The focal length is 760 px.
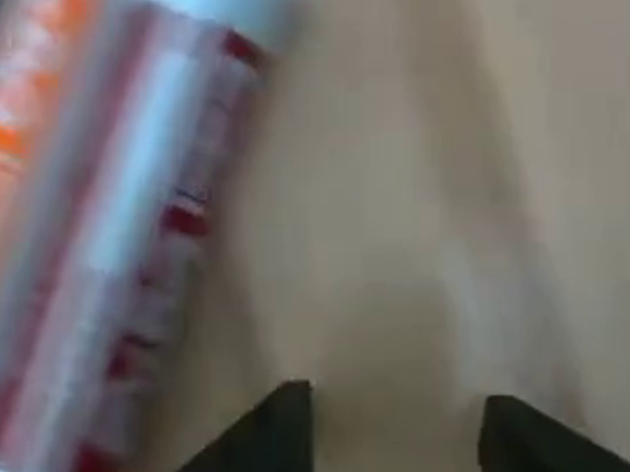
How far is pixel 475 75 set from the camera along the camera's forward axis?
0.116 meters

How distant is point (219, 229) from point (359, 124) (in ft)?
0.086

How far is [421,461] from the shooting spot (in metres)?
0.107

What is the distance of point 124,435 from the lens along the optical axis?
98mm

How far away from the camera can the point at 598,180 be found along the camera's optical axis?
0.370ft

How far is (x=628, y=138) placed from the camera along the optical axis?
0.372 ft

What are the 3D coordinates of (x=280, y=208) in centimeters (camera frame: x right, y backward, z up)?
(-0.5, -11.4, 0.4)

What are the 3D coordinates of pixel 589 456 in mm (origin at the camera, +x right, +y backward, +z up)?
(31, -82, -25)

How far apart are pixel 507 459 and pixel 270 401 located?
3.2 cm

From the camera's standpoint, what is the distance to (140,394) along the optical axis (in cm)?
10.1

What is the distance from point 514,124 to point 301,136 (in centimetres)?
3.2

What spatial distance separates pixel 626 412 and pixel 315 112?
0.064 metres

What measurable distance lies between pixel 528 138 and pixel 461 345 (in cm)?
3.3

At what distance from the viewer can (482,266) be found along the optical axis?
11.1 centimetres

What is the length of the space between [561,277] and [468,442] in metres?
0.028

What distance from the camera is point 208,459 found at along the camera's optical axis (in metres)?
0.081

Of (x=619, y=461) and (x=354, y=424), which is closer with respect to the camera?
(x=619, y=461)

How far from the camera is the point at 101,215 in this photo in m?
0.099

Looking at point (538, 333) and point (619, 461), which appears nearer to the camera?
point (619, 461)

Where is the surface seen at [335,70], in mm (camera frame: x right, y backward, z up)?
(3, -117, 25)
